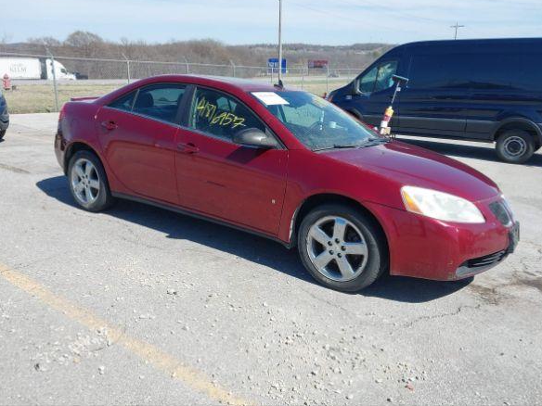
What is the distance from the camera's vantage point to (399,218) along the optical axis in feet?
11.7

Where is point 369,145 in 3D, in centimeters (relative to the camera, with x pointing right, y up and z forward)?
(89, 53, 455)

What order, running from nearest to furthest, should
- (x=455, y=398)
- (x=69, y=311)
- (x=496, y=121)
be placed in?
(x=455, y=398), (x=69, y=311), (x=496, y=121)

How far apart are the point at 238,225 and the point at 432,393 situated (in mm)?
2186

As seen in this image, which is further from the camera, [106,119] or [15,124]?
[15,124]

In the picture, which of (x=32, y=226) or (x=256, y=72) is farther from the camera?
(x=256, y=72)

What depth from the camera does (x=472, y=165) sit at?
9539 mm

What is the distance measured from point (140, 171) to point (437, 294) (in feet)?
9.78

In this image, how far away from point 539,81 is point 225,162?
24.4 feet

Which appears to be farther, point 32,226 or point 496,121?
point 496,121

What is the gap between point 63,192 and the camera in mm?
6448

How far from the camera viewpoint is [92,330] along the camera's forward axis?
3190mm

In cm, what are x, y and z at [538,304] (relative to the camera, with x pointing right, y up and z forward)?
(201, -76, 376)

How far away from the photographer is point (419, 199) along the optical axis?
11.7 ft

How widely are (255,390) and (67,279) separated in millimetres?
1951

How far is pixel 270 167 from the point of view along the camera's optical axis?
4.09 meters

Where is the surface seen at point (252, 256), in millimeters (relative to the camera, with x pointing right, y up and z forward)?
(-161, -475, 4520)

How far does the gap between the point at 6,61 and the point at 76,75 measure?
6.83m

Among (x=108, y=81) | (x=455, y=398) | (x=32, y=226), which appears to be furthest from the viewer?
(x=108, y=81)

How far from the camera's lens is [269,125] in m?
4.20

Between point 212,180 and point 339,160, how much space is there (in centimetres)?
118

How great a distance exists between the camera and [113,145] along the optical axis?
5.19m

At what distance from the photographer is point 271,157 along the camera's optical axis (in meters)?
4.11
